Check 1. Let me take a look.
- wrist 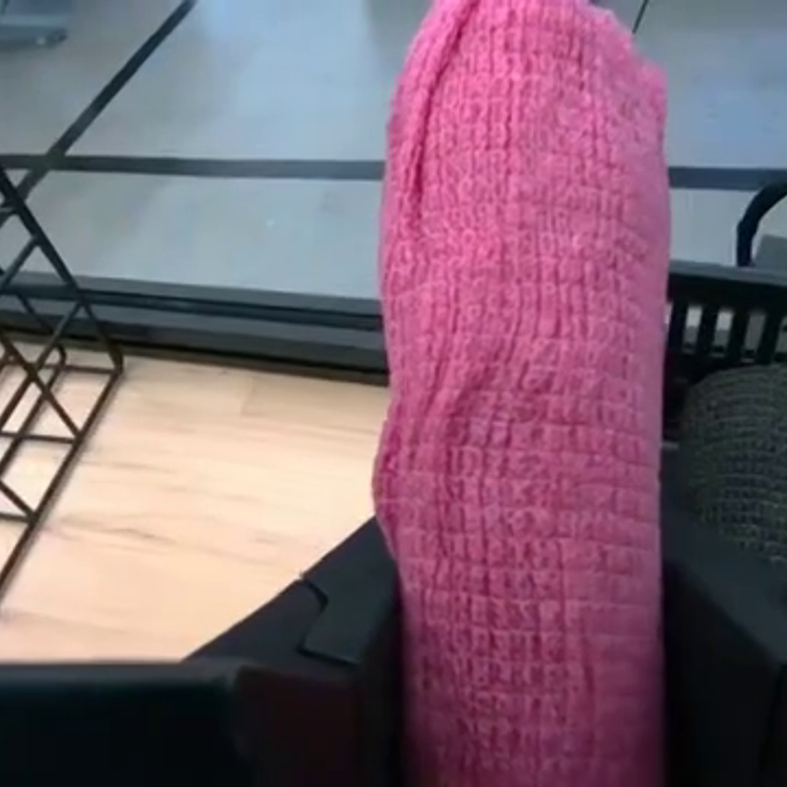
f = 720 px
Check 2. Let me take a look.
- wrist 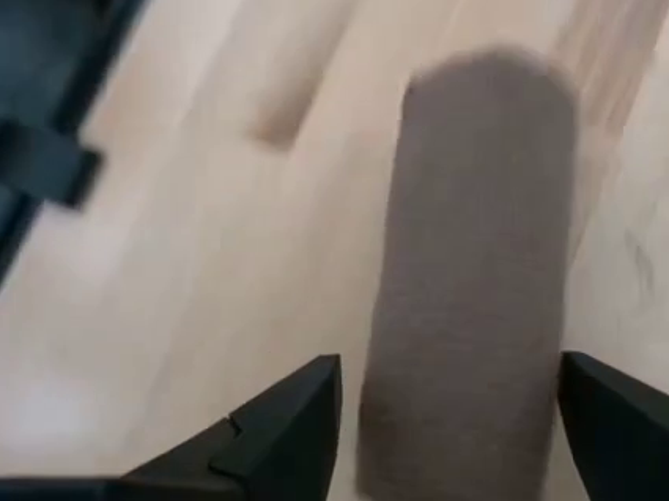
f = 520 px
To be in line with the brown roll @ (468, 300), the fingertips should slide 0.5 cm right.
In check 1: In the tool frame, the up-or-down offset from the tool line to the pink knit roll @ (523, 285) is 4.1 cm up.
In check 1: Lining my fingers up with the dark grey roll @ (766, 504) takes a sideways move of 5.2 cm right.
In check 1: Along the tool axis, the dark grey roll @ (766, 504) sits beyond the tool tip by 2.8 cm.
